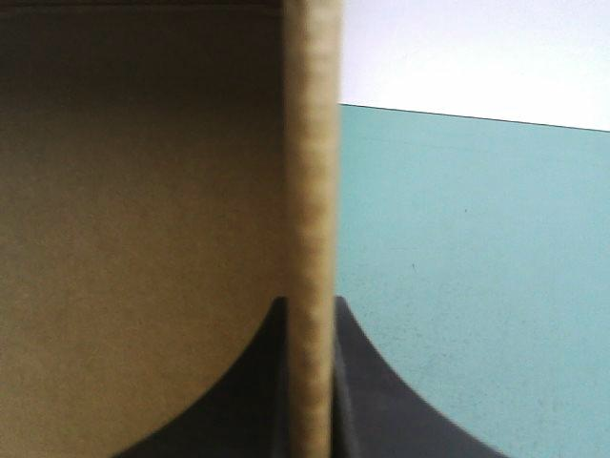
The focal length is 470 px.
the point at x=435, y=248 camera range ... 48.2 centimeters
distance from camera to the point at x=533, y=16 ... 53.9 centimeters
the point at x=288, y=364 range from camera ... 8.7 centimeters
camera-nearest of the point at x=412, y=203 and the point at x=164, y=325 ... The point at x=164, y=325
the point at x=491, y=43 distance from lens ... 55.8 centimeters
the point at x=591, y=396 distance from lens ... 39.0 centimeters
